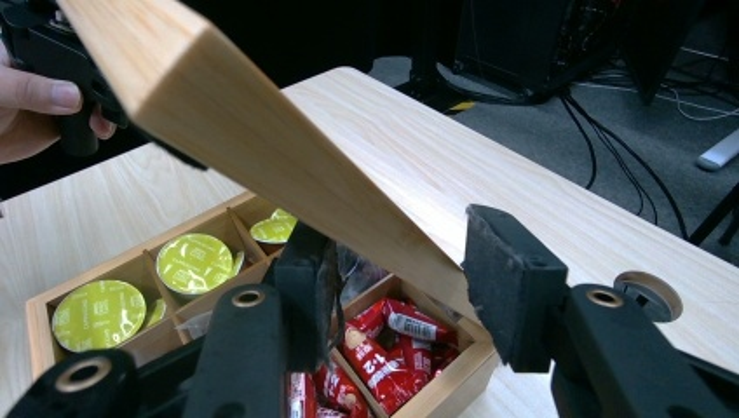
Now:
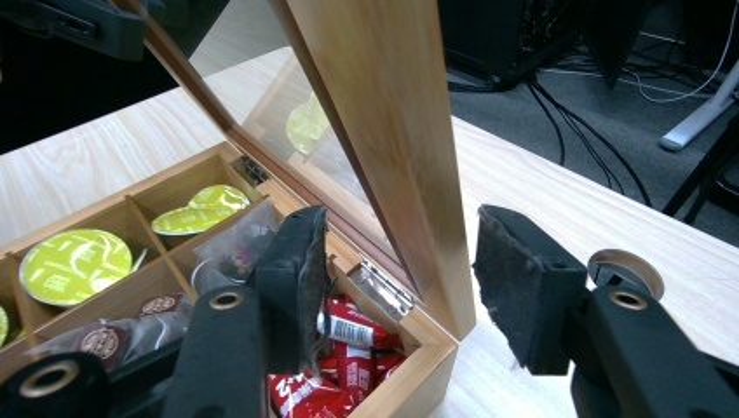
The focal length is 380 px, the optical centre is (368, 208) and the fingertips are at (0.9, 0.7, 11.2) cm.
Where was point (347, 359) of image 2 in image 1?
[413, 350]
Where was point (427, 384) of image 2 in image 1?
[479, 372]
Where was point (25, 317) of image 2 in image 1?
[165, 302]
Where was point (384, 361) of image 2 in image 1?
[440, 353]
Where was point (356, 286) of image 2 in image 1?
[419, 291]
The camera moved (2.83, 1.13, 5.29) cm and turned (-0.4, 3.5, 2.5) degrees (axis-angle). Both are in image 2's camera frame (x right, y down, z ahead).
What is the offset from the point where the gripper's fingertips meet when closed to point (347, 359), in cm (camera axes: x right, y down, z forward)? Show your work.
In image 1: (413, 350)
Lens distortion: small
Corrected for the turn = (413, 350) rotated by (0.4, -3.5, -2.5) degrees = (396, 345)
Shift in x = 396 − 347 = 49 px
Pixels from centre = 396 − 368 = 28 px
Depth = (focal length × move right − pixels from centre × move ahead) ÷ shift = (380 × 2.83 − 28 × 5.29) ÷ 49 = (1075.4 − 148.12) ÷ 49 = 927.28 ÷ 49 = 18.9 cm
Right of the camera = (x − centre x) × depth ÷ focal length = (347 − 368) × 18.9 ÷ 380 = -1.0 cm
Down from the camera = (y − centre y) × depth ÷ focal length = (359 − 208) × 18.9 ÷ 380 = 7.5 cm
Offset = (right, down, depth) − fingertips = (-1.0, 7.5, 18.9) − (0.9, 0.7, 11.2) = (-1.9, 6.8, 7.7) cm
Between the fingers? no
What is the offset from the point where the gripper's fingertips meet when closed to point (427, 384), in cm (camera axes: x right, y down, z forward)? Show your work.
In image 1: (479, 372)
Lens distortion: small
Corrected for the turn = (479, 372) rotated by (0.4, -3.5, -2.5) degrees = (461, 362)
Shift in x = 461 − 427 = 34 px
Pixels from centre = 461 − 368 = 93 px
Depth = (focal length × move right − pixels from centre × move ahead) ÷ shift = (380 × 2.83 − 93 × 5.29) ÷ 34 = (1075.4 − 491.97) ÷ 34 = 583.43 ÷ 34 = 17.2 cm
Right of the camera = (x − centre x) × depth ÷ focal length = (427 − 368) × 17.2 ÷ 380 = 2.7 cm
Down from the camera = (y − centre y) × depth ÷ focal length = (384 − 208) × 17.2 ÷ 380 = 8.0 cm
Offset = (right, down, depth) − fingertips = (2.7, 8.0, 17.2) − (0.9, 0.7, 11.2) = (1.8, 7.3, 6.0) cm
Between the fingers? no
